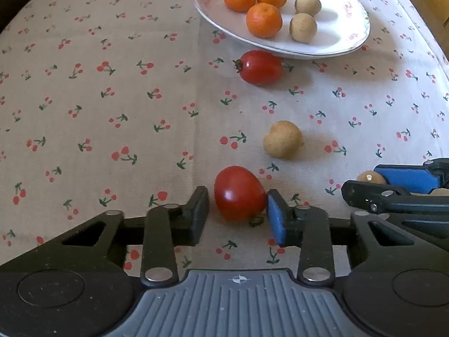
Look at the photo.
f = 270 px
Operator: How wide is the red tomato near (239, 192) from the gripper's point of view, in millimetres?
Robot: 27 mm
